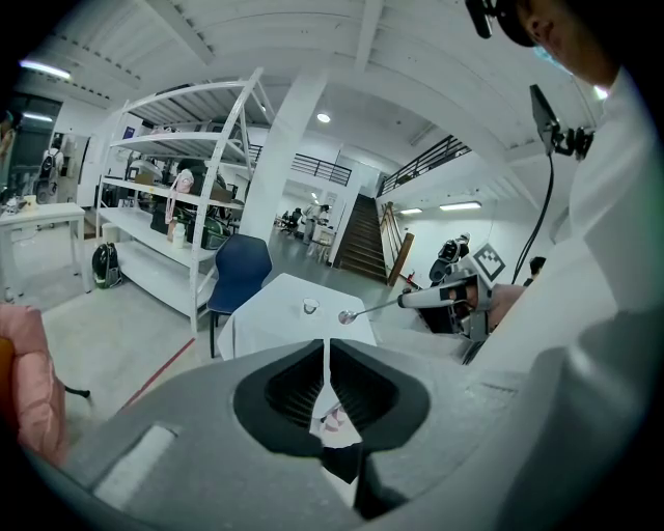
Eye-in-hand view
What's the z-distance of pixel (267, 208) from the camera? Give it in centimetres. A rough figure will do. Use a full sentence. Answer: Pixel (267, 208) lies at roughly 131 cm from the camera.
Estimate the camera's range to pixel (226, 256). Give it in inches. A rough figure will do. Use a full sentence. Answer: In this image, the depth of pixel (226, 256) is roughly 43 in.
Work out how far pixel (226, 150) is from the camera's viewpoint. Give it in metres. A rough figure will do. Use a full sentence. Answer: Pixel (226, 150) lies at roughly 0.95 m from the camera.
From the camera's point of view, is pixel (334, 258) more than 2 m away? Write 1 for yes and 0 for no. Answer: 1
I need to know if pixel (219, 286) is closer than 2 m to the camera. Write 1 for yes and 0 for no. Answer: 1
